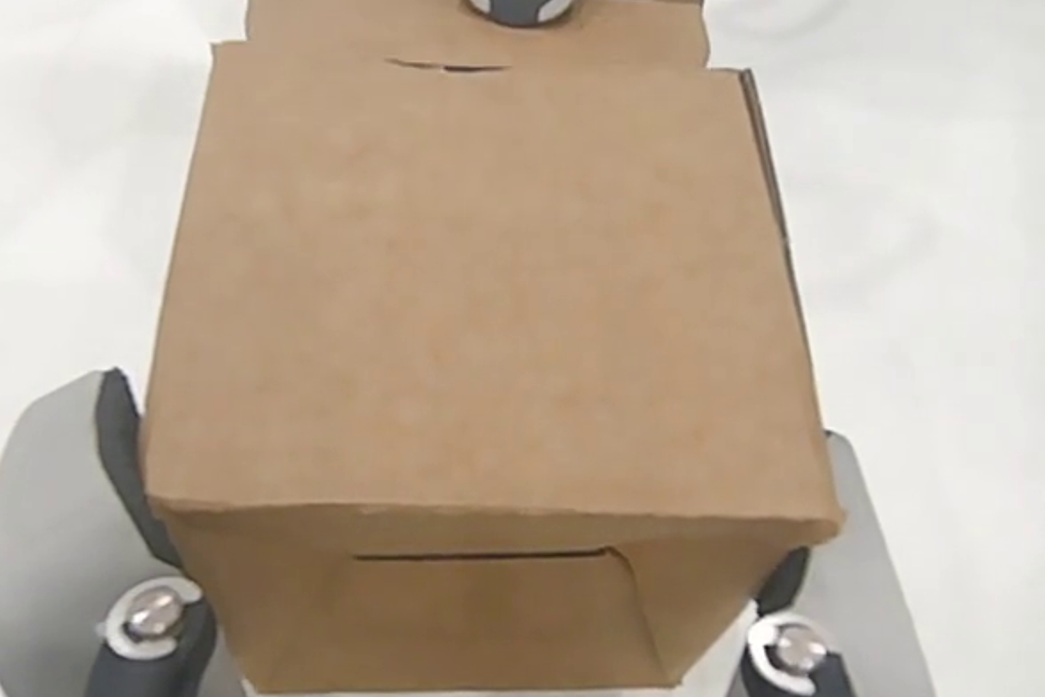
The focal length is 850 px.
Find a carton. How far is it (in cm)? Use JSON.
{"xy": [487, 320], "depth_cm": 10.2}
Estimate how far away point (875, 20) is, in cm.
27.7
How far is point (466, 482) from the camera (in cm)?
9.0
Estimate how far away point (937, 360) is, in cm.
20.7
